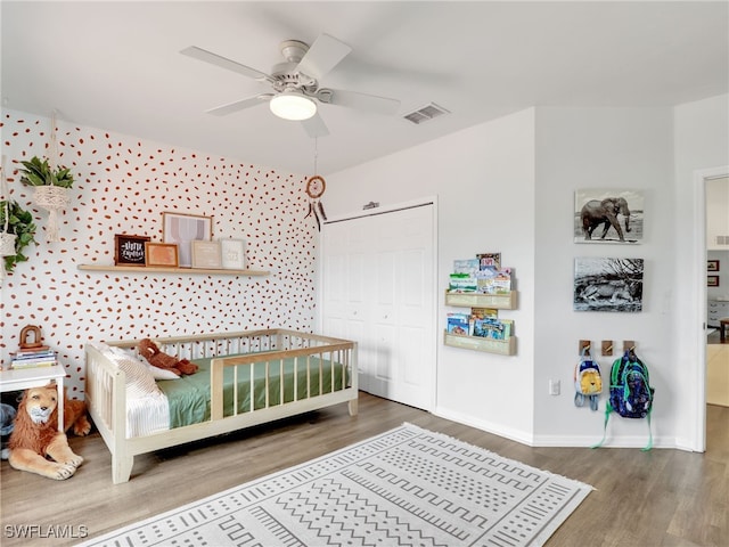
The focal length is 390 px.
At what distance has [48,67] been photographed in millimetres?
2414

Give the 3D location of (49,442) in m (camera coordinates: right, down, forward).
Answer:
(-2.08, 1.12, 2.60)

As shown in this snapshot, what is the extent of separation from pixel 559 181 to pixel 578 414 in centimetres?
176

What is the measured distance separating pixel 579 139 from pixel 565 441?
89.5 inches

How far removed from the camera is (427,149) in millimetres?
3711

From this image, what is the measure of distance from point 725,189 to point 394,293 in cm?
571

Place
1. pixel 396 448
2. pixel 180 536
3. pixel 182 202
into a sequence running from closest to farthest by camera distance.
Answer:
pixel 180 536 < pixel 396 448 < pixel 182 202

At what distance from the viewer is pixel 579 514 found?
2062mm

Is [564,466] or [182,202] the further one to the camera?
[182,202]

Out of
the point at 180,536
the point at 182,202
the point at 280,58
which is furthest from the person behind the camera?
the point at 182,202

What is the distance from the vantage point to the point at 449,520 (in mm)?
2008

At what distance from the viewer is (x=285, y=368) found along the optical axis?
3.35 meters

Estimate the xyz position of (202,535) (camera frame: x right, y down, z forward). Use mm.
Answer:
(-767, 1235, 1857)

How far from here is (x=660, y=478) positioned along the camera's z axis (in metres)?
2.44

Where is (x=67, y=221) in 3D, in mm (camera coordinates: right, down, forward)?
(-2458, -429, 3256)

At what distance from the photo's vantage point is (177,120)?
10.4ft

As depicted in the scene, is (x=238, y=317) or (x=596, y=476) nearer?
(x=596, y=476)

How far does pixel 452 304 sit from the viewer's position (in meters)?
3.43

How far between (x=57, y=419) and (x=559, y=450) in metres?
3.56

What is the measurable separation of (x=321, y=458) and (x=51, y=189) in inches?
111

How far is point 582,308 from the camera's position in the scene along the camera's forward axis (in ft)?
9.61

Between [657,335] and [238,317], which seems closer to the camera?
[657,335]

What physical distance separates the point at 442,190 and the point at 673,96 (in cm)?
175
